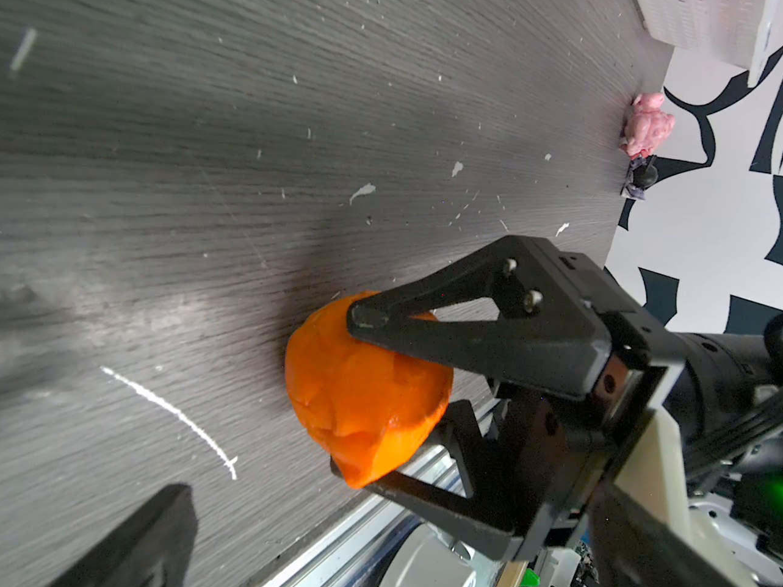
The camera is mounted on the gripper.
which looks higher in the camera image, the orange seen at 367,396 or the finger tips The orange seen at 367,396
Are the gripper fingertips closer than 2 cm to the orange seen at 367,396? No
